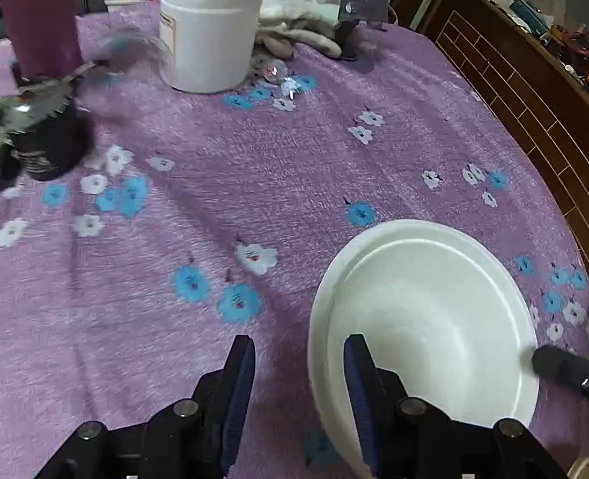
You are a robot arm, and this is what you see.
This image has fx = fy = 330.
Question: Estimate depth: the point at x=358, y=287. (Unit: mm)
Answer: 172 millimetres

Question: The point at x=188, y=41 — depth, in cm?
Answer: 21.4 centimetres

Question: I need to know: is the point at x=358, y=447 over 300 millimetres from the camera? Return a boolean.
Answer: False

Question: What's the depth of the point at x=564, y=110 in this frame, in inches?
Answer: 23.5 inches

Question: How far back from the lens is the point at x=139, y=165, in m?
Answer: 0.193 metres

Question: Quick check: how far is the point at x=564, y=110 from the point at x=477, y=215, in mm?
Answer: 712 millimetres

